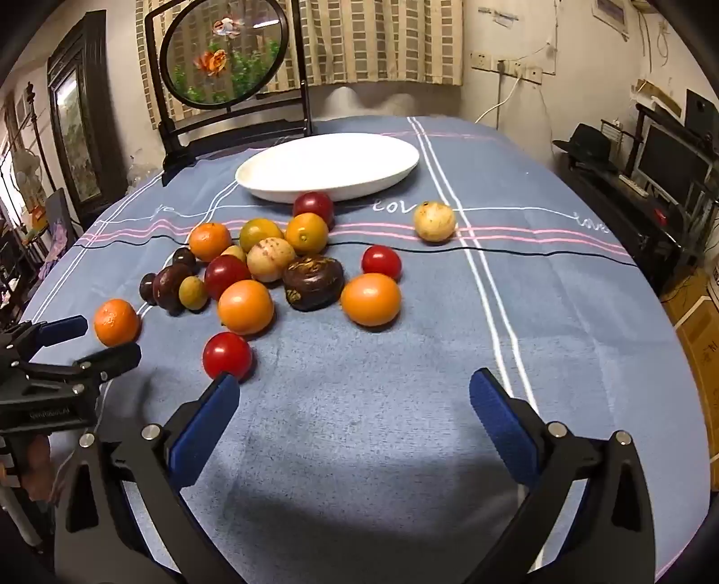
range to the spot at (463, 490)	10.4 cm
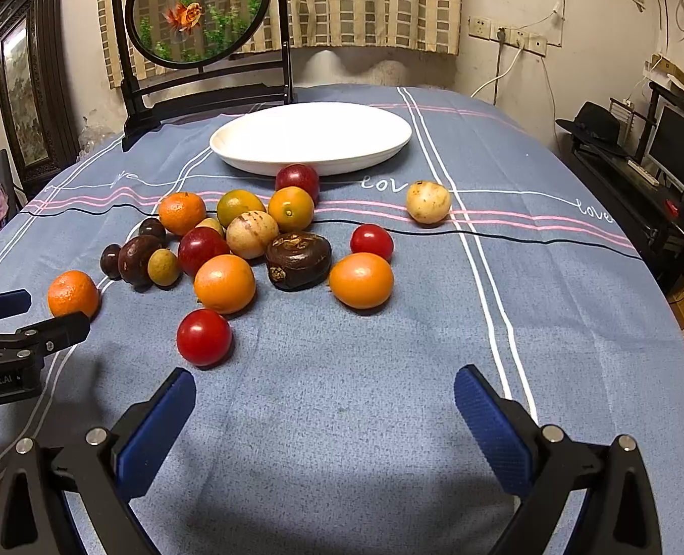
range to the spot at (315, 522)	10.5 cm
